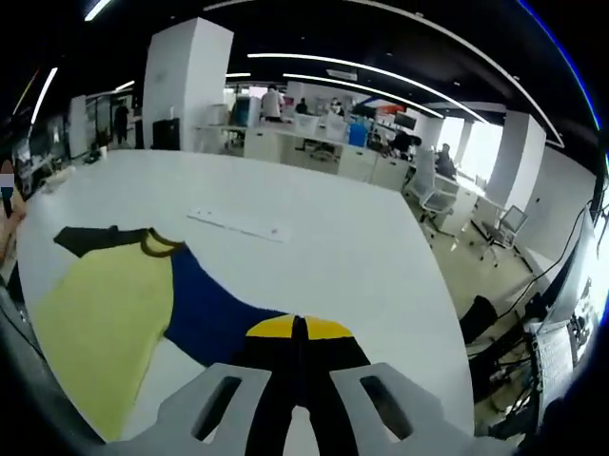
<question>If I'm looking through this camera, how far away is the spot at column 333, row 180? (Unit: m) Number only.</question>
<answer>0.91</answer>
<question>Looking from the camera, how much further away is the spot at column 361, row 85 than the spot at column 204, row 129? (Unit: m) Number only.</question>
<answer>2.14</answer>
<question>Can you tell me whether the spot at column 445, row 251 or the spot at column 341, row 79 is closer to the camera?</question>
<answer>spot at column 445, row 251</answer>
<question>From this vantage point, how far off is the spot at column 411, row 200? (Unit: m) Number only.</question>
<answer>2.70</answer>
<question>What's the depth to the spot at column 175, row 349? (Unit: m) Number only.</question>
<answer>0.22</answer>
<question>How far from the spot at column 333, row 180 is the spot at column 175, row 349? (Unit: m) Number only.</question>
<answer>0.87</answer>
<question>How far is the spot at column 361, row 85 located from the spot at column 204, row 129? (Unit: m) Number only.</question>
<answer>4.85</answer>
